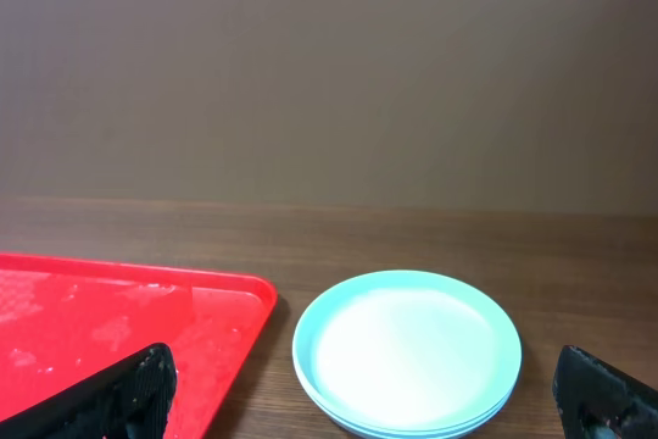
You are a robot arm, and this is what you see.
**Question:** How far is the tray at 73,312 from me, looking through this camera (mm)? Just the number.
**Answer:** 391

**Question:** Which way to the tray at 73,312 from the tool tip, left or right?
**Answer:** left

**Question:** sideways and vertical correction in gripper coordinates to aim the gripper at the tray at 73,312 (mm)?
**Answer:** 292 left and 177 down

